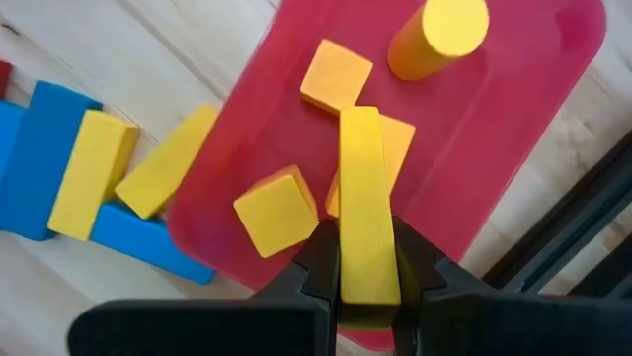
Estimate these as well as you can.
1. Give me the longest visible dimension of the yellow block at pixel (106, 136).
8cm.
